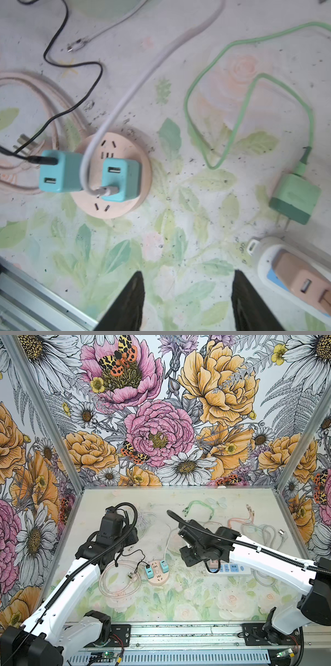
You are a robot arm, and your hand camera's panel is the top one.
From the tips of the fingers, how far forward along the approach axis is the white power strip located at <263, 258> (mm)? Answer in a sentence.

The white power strip located at <263, 258> lies ahead of the gripper tips, along the gripper axis, by 89 mm.

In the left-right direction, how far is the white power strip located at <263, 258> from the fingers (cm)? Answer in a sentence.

Measured sideways from the fingers, the position of the white power strip located at <263, 258> is 9.0 cm to the right.

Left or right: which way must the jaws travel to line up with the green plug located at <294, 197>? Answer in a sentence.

To bring the tool in line with the green plug located at <294, 197>, nudge it right.

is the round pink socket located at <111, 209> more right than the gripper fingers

No.

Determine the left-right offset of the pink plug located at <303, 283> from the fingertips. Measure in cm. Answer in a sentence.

Laterally, the pink plug located at <303, 283> lies away from the gripper tips by 10.6 cm to the right.

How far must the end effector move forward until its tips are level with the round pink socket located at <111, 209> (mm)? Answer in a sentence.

In the pointing direction, the distance still to close between the jaws and the round pink socket located at <111, 209> is 125 mm.

